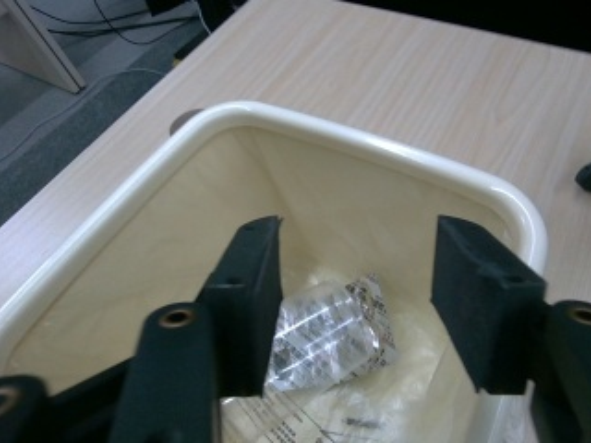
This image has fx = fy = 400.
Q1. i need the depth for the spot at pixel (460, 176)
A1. Around 0.149 m

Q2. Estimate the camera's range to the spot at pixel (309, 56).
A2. Around 0.442 m

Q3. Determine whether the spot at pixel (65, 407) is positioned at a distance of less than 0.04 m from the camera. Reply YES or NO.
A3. NO

